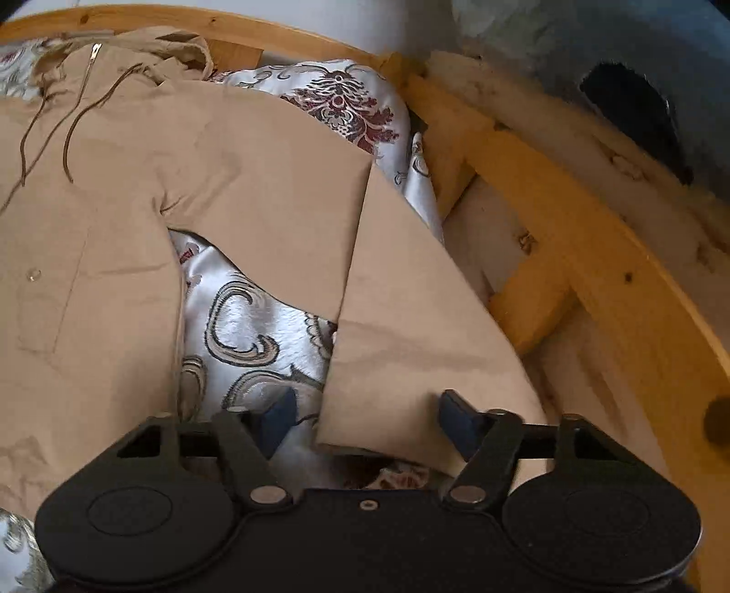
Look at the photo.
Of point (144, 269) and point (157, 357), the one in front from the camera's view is point (157, 357).
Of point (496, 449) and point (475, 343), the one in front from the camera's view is point (496, 449).
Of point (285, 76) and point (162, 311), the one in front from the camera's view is point (162, 311).
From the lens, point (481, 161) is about 31 centimetres away.
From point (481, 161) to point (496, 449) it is 31 centimetres.
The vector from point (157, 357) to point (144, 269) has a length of 8 centimetres.
